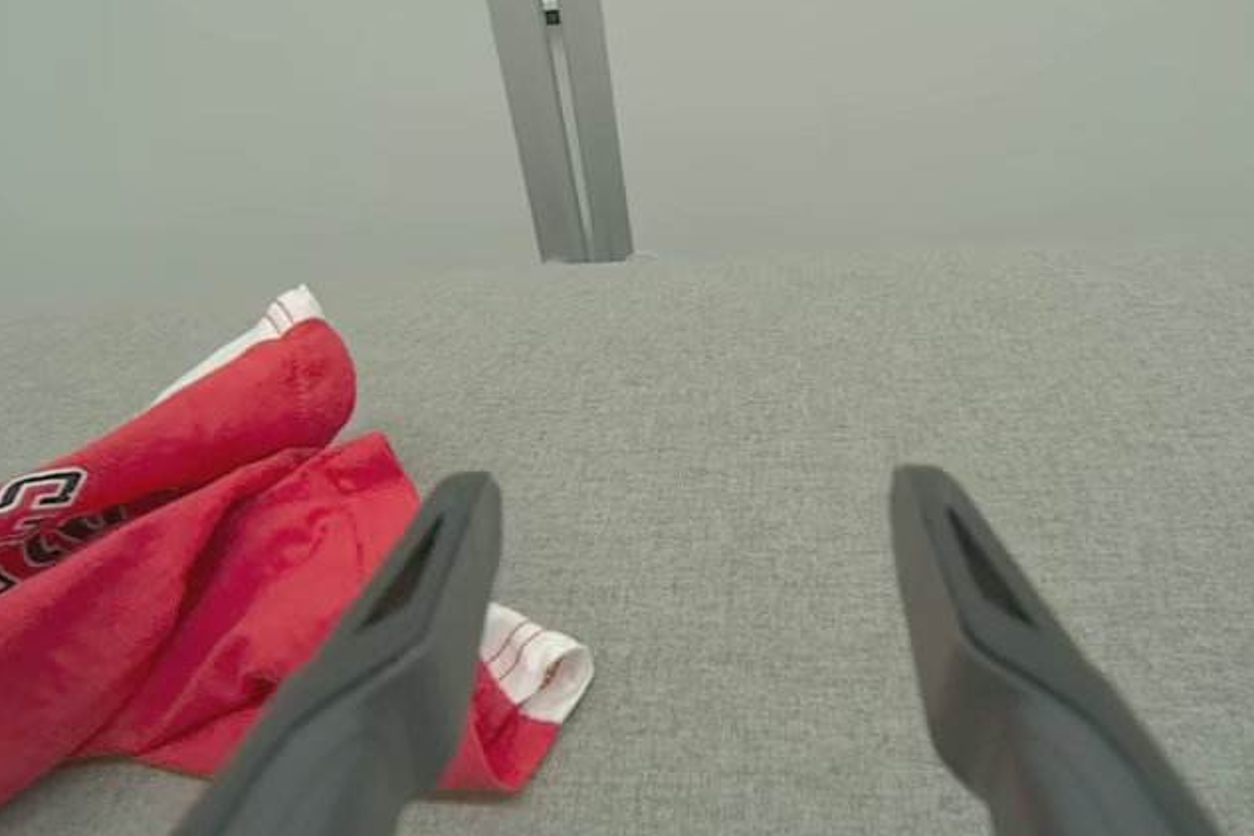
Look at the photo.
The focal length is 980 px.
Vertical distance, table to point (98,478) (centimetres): 5.8
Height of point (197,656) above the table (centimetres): 2.4
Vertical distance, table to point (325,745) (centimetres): 12.3
